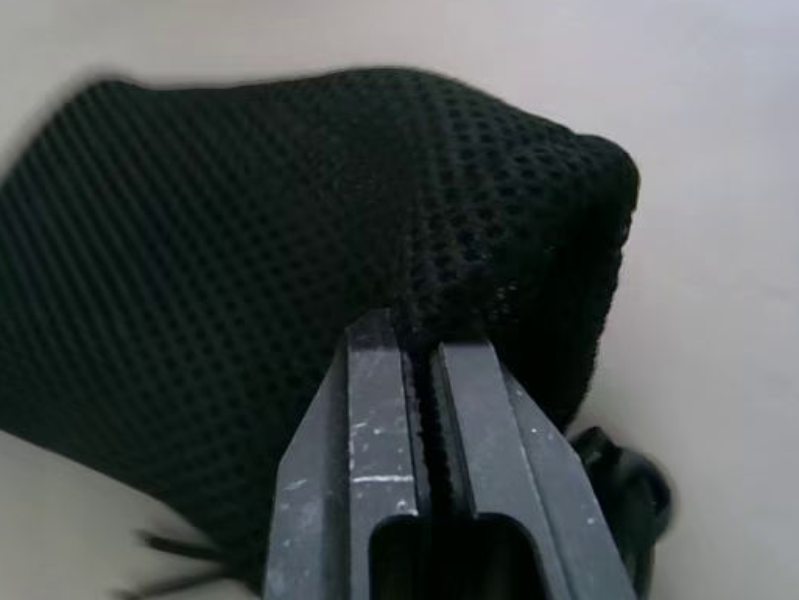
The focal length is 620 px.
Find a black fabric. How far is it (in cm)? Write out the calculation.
Position in the image: (145, 301)
Opposite edges: (169, 504), (406, 70)
Span in the image = √((406 − 169)² + (504 − 70)²) = 494 px
Actual span ≈ 9.5 cm
Distance from the camera = focal length × actual span ÷ span in the image = 620 × 9.5 ÷ 494 = 11.9 cm
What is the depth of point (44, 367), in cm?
12.4
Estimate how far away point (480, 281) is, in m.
0.084
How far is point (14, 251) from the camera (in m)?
0.134
